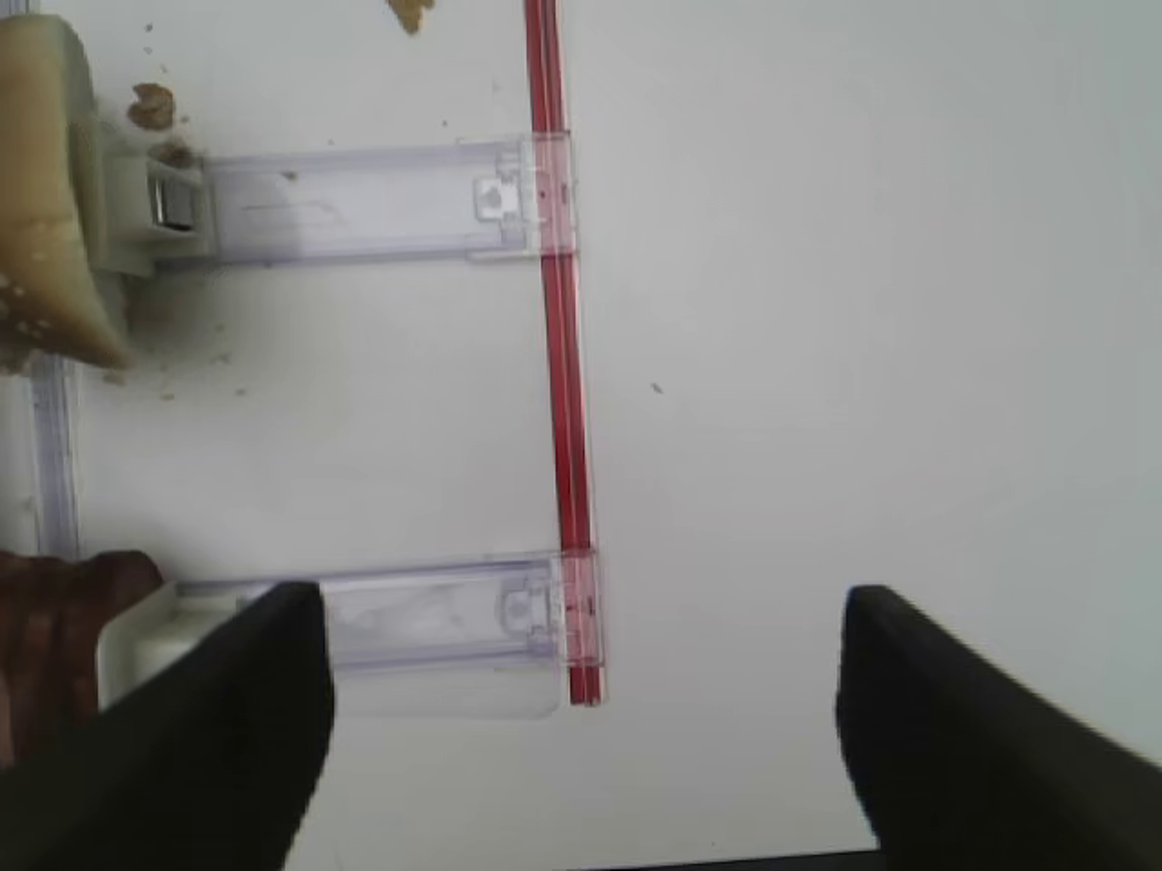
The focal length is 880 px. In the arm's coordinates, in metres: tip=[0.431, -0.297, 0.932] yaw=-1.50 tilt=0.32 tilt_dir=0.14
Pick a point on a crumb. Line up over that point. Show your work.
Crumb: at (151, 113)
Going straight down, the gripper lands at: (593, 479)
Error right in the image ≈ -0.139 m
Error up in the image ≈ 0.115 m
Image right, in the arm's axes = (cos(yaw), sin(yaw)) = (cos(-1.50), sin(-1.50)) = (0.071, -0.997)
Image up, in the arm's axes = (-sin(yaw), cos(yaw)) = (0.997, 0.071)
Move = error right * image right + error up * image up = -0.139 * (0.071, -0.997) + 0.115 * (0.997, 0.071) = (0.105, 0.147) m
Target = tip + move = (0.431, -0.297) + (0.105, 0.147) = (0.536, -0.150) m
Distance to move = sqrt(0.105^2 + 0.147^2) = 0.181 m
Lined up already (within 0.02 m)? 0.181 >= 0.02, so no
